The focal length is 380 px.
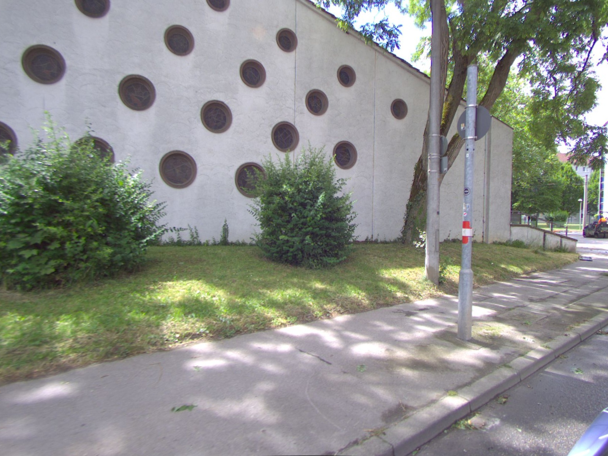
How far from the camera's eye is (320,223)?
7.24 meters

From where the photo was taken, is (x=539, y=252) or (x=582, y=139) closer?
(x=582, y=139)

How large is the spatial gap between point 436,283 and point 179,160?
7322 mm

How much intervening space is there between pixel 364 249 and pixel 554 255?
25.6 ft

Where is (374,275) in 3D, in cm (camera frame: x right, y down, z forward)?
(134, 86, 714)

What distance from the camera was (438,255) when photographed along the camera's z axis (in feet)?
24.1

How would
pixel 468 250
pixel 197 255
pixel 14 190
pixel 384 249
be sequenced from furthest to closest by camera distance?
pixel 468 250
pixel 384 249
pixel 197 255
pixel 14 190

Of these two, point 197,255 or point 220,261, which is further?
point 197,255

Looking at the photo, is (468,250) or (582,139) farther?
(582,139)

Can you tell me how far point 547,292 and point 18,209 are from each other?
890cm

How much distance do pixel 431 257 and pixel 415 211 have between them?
3.09 m

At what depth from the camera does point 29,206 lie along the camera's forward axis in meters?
4.64

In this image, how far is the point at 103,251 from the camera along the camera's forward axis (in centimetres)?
490

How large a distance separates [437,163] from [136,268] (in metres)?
5.69

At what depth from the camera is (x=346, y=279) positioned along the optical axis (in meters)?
6.61

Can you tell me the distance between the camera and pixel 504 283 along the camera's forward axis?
26.8ft

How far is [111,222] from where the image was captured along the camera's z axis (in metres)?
5.54

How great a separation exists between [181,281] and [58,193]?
1903 mm

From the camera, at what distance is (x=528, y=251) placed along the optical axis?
12.3 m

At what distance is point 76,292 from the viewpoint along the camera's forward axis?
4.87 meters

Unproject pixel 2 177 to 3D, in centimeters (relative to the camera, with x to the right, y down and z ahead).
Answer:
(-393, -64, 501)

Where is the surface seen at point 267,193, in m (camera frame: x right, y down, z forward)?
(-0.74, -0.68, 7.72)

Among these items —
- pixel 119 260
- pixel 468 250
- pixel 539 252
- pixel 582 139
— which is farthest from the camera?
pixel 539 252
